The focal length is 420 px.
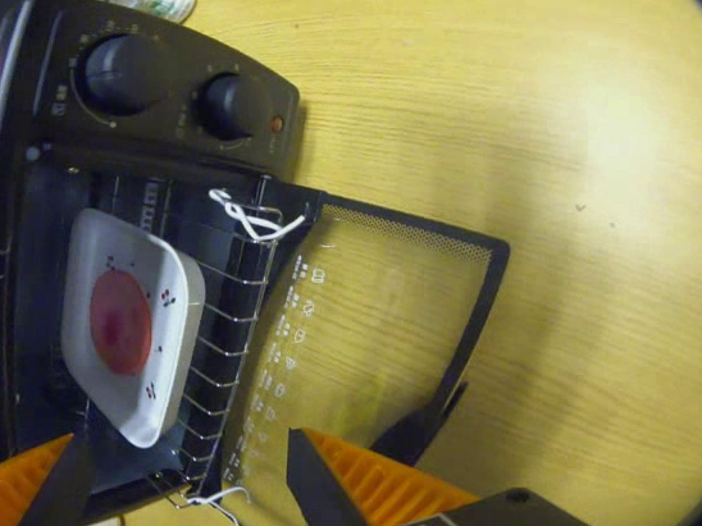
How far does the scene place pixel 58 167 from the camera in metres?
0.126

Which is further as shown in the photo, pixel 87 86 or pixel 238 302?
pixel 238 302

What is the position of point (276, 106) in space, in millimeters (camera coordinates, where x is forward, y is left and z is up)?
(215, 35, 98)

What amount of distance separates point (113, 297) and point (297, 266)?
123 mm

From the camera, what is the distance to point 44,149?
11.6 cm

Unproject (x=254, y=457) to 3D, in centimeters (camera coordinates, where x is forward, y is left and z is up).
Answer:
(29.3, 6.4, -17.6)

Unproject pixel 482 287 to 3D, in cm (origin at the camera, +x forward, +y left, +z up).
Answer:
(22.2, -7.3, -1.4)

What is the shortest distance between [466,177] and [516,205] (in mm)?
34

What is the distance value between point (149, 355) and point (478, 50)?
0.287m

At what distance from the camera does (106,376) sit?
239 millimetres

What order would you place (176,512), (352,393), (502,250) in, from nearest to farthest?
(502,250)
(352,393)
(176,512)

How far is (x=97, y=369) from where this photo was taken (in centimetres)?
24.7

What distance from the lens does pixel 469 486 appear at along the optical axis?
22.3cm

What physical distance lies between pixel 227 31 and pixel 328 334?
287 mm

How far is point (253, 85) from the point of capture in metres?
0.186

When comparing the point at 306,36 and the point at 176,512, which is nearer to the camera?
the point at 306,36

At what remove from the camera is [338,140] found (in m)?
0.263

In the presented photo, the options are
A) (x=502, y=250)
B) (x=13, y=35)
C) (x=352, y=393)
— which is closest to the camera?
(x=13, y=35)

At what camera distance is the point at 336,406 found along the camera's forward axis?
0.262 m

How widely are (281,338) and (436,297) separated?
112 mm

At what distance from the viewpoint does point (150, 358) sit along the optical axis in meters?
0.217

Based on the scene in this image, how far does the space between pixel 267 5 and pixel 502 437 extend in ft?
1.237

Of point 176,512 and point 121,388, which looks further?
point 176,512
